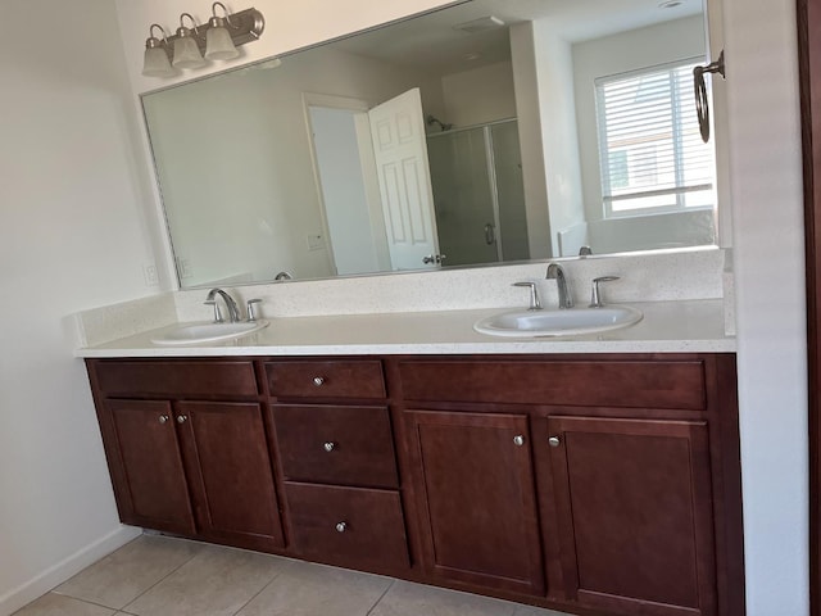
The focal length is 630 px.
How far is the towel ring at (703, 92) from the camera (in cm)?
176.3
